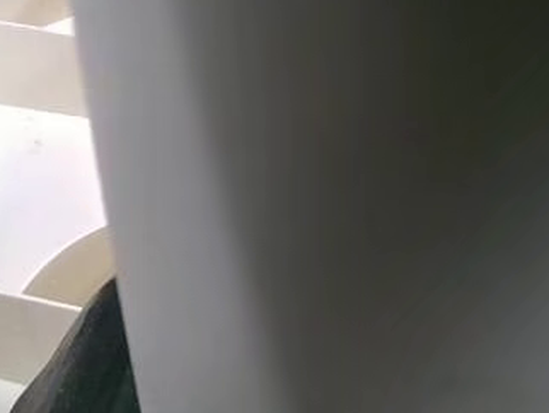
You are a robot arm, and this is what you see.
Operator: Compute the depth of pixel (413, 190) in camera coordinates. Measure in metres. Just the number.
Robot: 0.047
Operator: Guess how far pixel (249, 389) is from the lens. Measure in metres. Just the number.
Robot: 0.058
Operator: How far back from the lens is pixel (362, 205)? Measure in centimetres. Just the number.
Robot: 4.9
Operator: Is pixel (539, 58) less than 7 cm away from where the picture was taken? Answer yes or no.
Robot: yes
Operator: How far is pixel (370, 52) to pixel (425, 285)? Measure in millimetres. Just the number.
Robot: 18
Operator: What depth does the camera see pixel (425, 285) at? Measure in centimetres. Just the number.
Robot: 5.2
